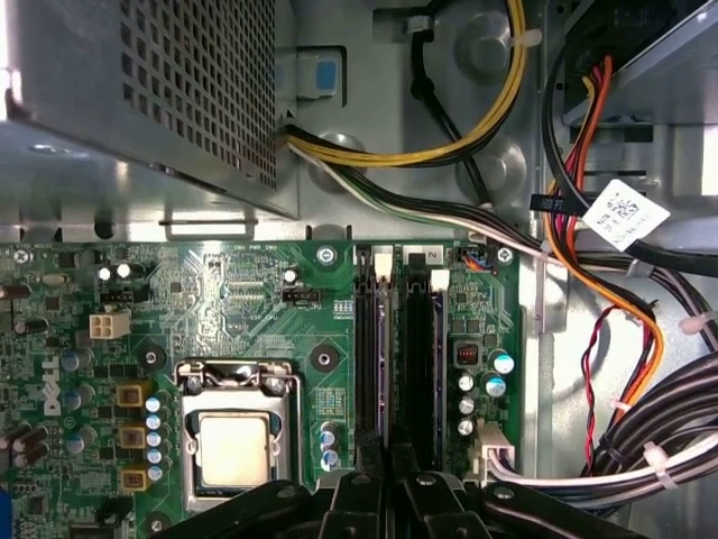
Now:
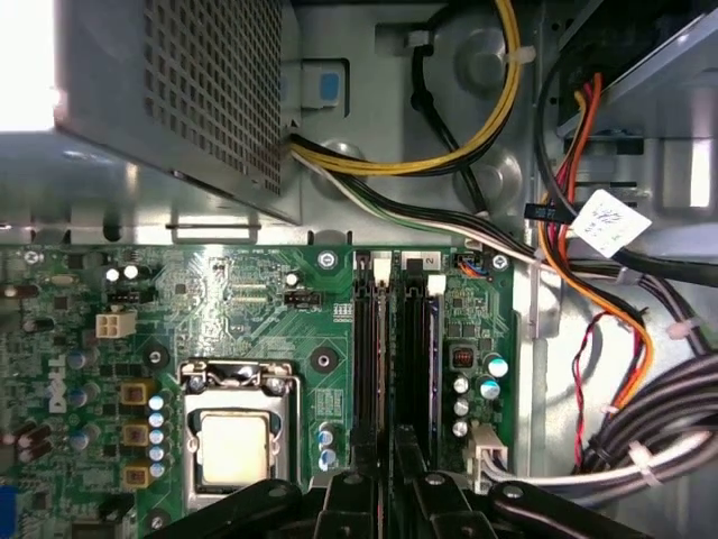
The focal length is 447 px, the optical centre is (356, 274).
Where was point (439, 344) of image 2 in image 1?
[443, 340]
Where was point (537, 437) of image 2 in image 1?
[544, 435]
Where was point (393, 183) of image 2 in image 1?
[393, 175]
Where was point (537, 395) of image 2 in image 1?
[544, 391]
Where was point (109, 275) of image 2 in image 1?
[101, 274]
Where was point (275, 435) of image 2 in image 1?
[275, 435]
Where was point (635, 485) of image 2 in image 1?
[650, 487]
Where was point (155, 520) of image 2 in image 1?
[154, 523]
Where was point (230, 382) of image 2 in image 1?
[228, 382]
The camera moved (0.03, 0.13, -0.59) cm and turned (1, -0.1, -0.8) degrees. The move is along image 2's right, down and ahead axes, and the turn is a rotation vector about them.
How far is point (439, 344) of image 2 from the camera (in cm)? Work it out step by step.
Same point in image 1: (443, 340)
Lens distortion: small
Corrected for the turn = (443, 340) rotated by (-1, 0.1, 0.8) degrees = (443, 349)
Shift in y = 349 - 344 = 5 px, too small to triangulate
Depth ≈ 16.2 cm
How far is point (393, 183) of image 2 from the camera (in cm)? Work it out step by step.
Same point in image 1: (393, 175)
Lens distortion: small
Corrected for the turn = (393, 175) rotated by (-1, 0.1, 0.8) degrees = (395, 184)
Shift in x = 395 - 393 = 2 px, too small to triangulate
Depth ≈ 19.2 cm
